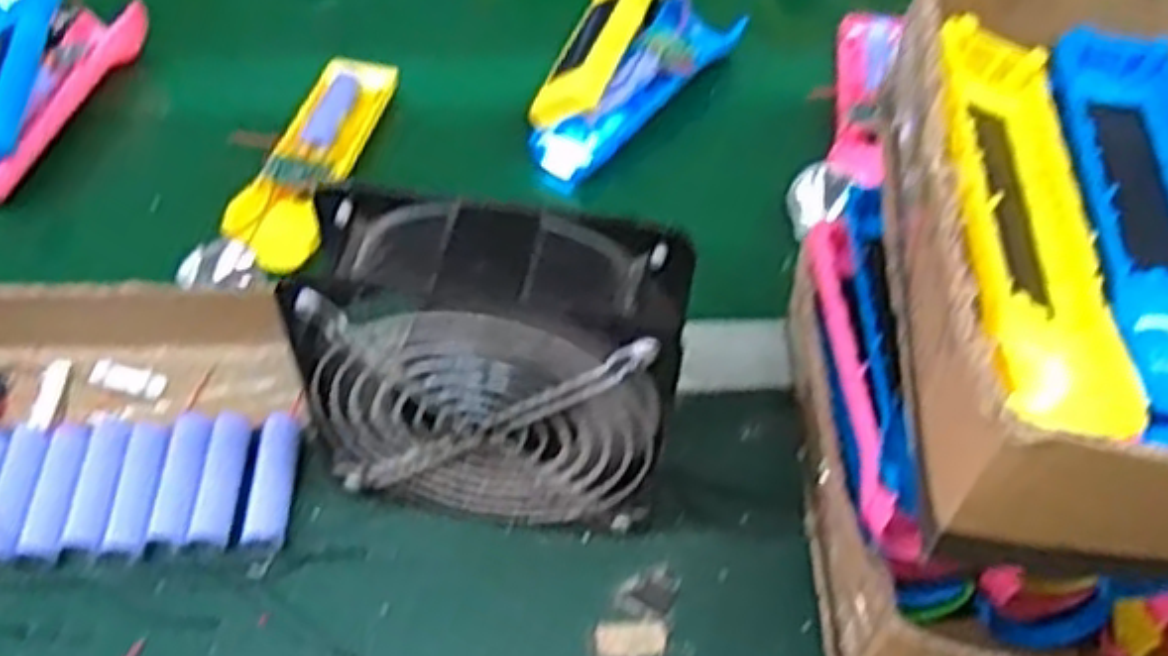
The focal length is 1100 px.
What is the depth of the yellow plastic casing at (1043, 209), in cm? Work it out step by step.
Endpoints: (965, 15), (1086, 437)
True span ≈ 13.9 cm
Span in pixels = sqrt((1086 - 965)^2 + (437 - 15)^2) = 439 px
Distance from the camera = focal length * true span / span in pixels = 1100 * 13.9 / 439 = 34.8 cm
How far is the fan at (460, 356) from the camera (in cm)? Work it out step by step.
Endpoints: (276, 294), (691, 294)
True span ≈ 17.3 cm
Span in pixels = 691 - 276 = 415 px
Distance from the camera = focal length * true span / span in pixels = 1100 * 17.3 / 415 = 45.9 cm
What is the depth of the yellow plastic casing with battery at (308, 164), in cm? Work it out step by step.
Endpoints: (393, 65), (254, 261)
True span ≈ 13.6 cm
Span in pixels = sqrt((393 - 254)^2 + (261 - 65)^2) = 240 px
Distance from the camera = focal length * true span / span in pixels = 1100 * 13.6 / 240 = 62.3 cm
